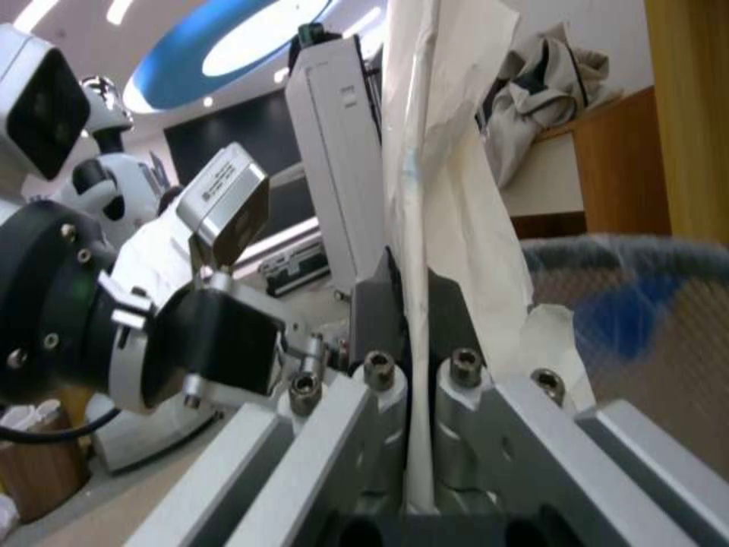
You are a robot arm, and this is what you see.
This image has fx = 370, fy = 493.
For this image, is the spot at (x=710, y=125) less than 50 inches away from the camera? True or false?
true
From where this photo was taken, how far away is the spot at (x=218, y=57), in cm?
567.1 centimetres
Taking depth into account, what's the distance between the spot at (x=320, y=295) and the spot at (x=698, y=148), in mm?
2229 millimetres
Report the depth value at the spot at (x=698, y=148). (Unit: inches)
27.4 inches
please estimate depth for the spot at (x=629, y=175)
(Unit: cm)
90.2 centimetres
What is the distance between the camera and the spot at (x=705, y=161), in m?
0.700 metres
